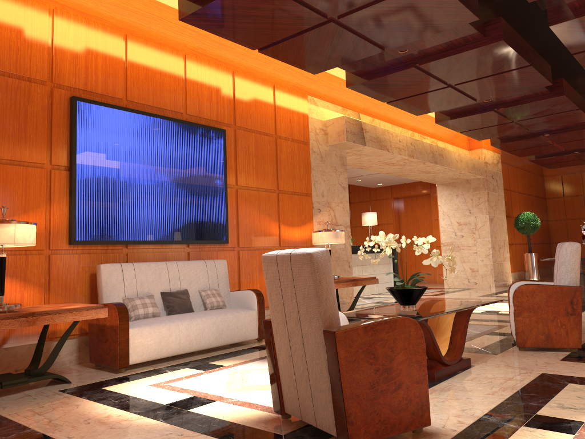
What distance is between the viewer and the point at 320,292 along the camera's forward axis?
96.3 inches

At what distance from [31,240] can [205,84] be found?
10.5ft

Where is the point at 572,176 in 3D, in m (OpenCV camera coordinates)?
(9.77, -0.80, 17.65)

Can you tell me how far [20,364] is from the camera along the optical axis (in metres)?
4.43

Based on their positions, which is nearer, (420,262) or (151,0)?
(151,0)

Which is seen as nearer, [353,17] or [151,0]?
[353,17]

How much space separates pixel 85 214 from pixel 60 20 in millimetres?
1930

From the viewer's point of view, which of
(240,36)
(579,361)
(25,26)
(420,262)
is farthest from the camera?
(420,262)

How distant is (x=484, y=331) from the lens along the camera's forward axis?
5.75 m

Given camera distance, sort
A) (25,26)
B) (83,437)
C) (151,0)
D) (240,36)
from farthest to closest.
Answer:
(151,0) > (240,36) > (25,26) > (83,437)

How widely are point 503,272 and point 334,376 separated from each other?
11.9 metres

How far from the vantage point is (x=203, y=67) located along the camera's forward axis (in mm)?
6365

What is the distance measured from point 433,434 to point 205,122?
4684 millimetres

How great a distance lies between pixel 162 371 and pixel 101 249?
1478 mm

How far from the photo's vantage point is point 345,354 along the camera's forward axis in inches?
92.8

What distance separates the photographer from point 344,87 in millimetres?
8851

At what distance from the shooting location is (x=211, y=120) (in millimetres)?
6398

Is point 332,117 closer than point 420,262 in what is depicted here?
Yes

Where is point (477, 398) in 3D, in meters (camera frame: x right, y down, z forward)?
(1.16, 1.24, 3.16)

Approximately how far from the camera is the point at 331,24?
5.20 meters

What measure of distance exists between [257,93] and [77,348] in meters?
3.99

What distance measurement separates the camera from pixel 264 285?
6.78 metres

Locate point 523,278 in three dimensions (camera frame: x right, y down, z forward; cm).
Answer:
(697, 240, 1532)
